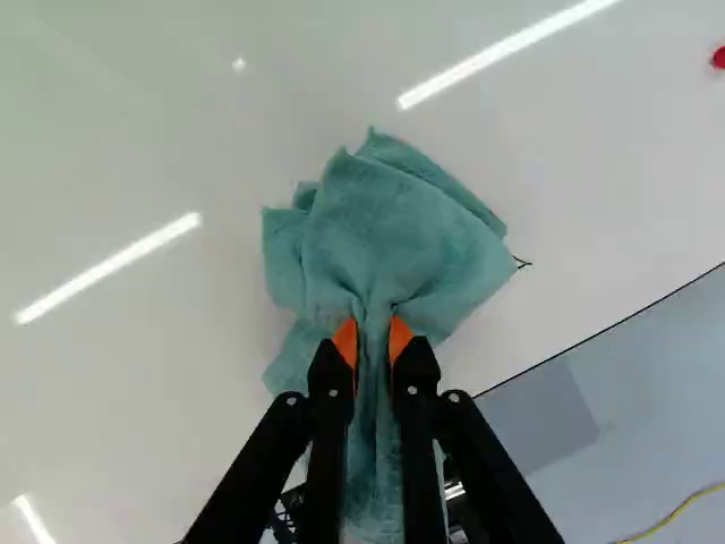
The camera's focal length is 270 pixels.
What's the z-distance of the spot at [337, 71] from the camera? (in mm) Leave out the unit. 213
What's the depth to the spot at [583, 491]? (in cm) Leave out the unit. 105.5
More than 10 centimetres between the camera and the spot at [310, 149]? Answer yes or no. Yes.
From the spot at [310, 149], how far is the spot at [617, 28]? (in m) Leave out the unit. 0.266
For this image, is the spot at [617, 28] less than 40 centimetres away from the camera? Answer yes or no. Yes.
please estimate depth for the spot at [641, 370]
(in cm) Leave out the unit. 99.4
